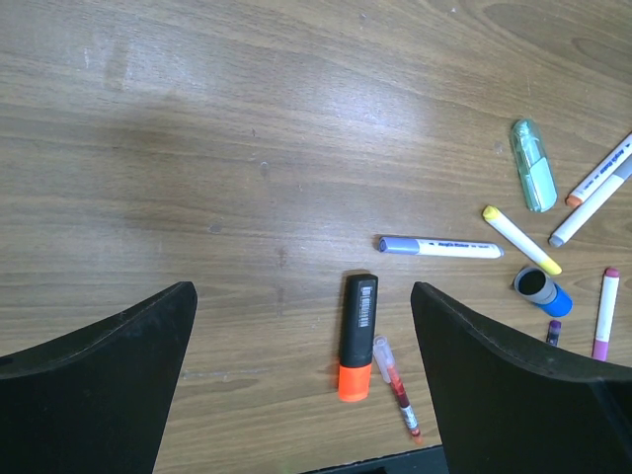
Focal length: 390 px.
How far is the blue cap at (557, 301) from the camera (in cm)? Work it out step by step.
Physical size ≈ 2.6 cm
Edge pixels: (546, 312), (566, 293)
Apparent size = √((566 - 546)² + (312 - 293)²) = 28 px
Distance from the camera = focal length · physical size / apparent size = 390 · 2.6 / 28 = 36.2 cm
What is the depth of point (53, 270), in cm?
21.9
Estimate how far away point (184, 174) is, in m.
0.229
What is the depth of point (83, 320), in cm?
23.3
